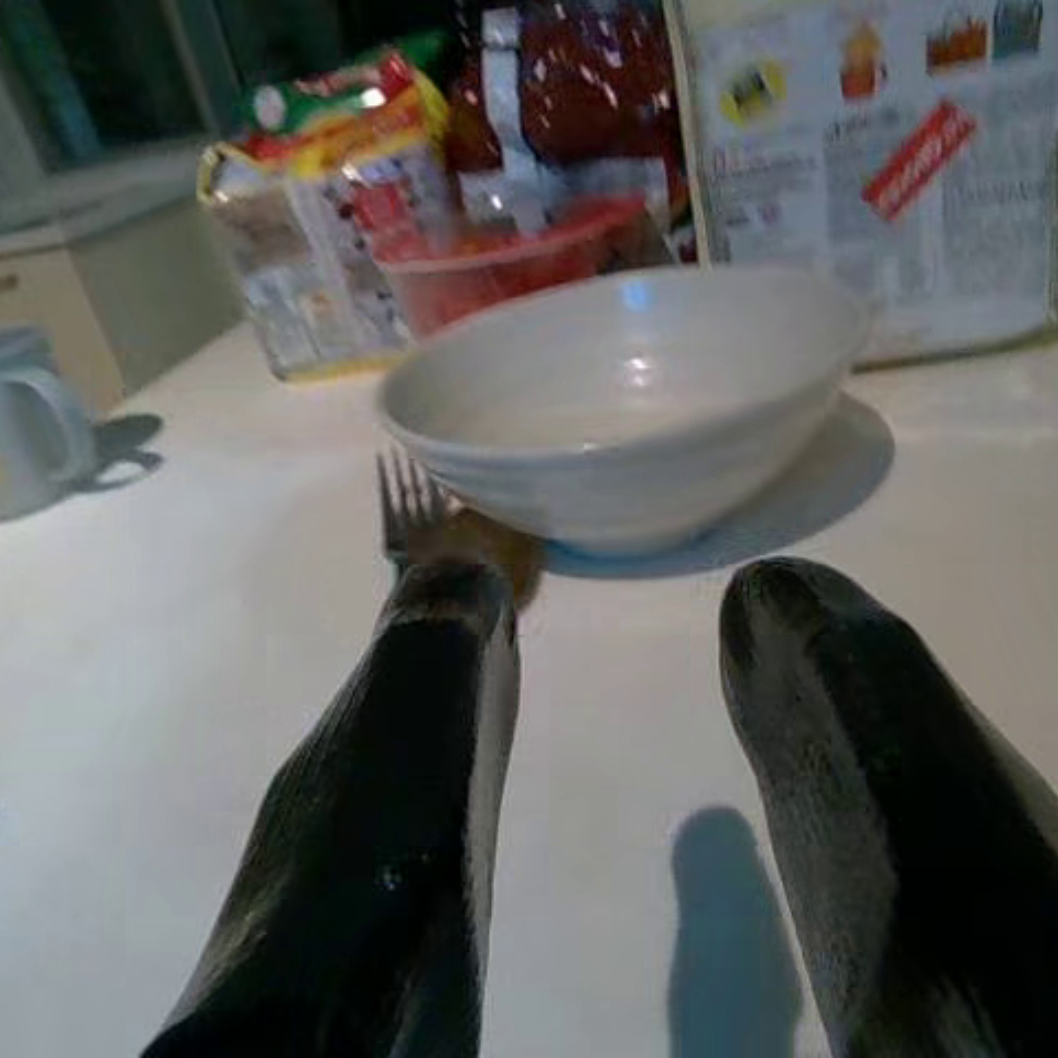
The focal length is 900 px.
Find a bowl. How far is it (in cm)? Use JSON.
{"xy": [605, 413], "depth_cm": 33.6}
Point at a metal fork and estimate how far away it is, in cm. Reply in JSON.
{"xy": [413, 501], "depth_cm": 35.9}
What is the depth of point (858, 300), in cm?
27.3
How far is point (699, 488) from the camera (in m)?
0.239
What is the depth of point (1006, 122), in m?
0.316
